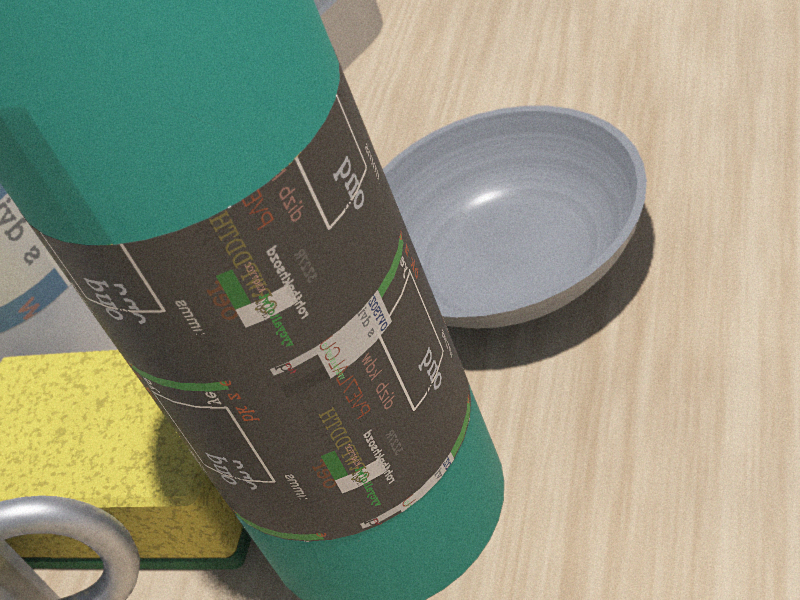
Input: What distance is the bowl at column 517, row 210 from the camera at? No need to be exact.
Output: 425 mm
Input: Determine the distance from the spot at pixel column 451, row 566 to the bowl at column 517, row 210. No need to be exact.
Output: 146 mm
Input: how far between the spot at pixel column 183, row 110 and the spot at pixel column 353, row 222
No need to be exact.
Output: 53 mm
